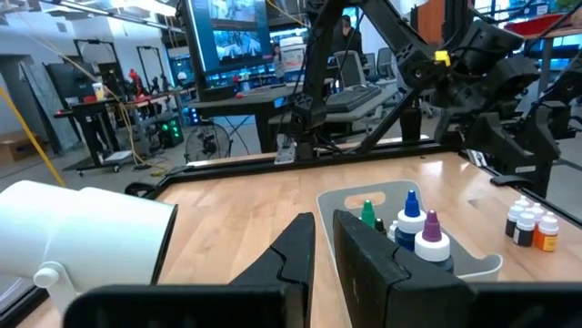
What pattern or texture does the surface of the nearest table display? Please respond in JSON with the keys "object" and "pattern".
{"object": "table surface", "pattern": "wood grain"}
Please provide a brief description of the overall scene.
The photo shows a workspace with a light wooden table in the foreground, holding a grey tray with several bottles and a group of smaller bottles to its right. Black robotic equipment stands around the table, and a white cylindrical object is at the left. Behind it is a busy room containing screens, desks, cables and further equipment.
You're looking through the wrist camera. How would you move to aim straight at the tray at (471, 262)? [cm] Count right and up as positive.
16, -12
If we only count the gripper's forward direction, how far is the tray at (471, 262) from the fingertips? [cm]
13
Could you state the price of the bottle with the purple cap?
The photo cannot show its price.
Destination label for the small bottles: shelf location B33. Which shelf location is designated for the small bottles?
Shelf location B33.
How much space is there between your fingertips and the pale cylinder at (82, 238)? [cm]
26
